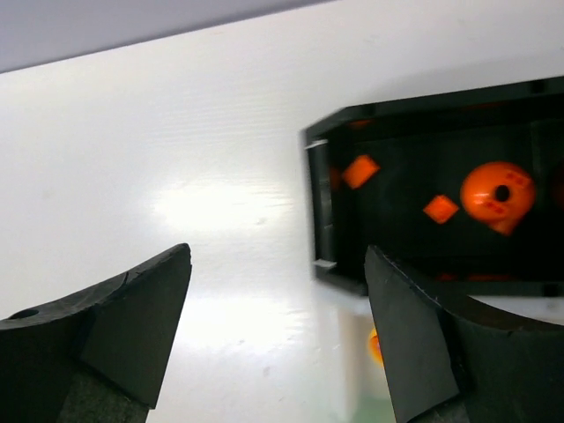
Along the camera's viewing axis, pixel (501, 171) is 24 centimeters out.
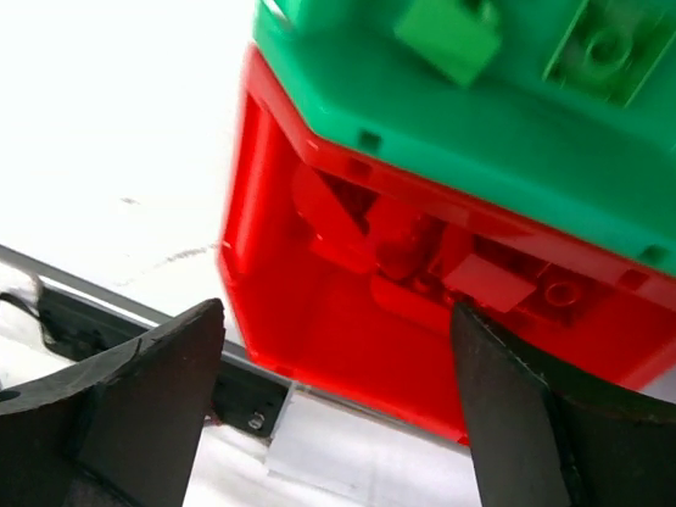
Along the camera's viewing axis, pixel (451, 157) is 13 centimeters out.
